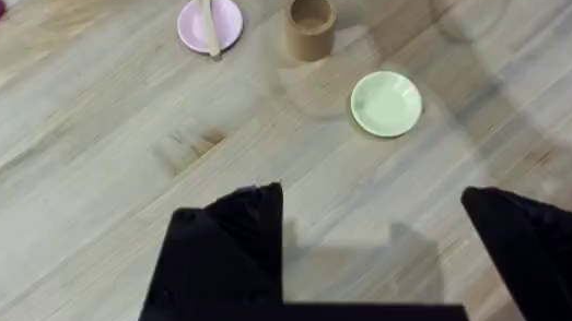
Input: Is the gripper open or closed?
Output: The gripper is open.
Input: What depth does the camera see the yellow-green plate at (385,105) at?
Output: 45.9 centimetres
Input: What depth would a depth sensor at the camera report for the little round pink plate at (223,22)?
Output: 49.1 centimetres
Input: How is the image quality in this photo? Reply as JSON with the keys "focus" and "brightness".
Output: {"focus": "slightly soft", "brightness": "well lit"}
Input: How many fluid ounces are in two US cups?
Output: 16 fluid ounces
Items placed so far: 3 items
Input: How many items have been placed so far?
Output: 3 items
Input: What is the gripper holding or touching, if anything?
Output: Nothing
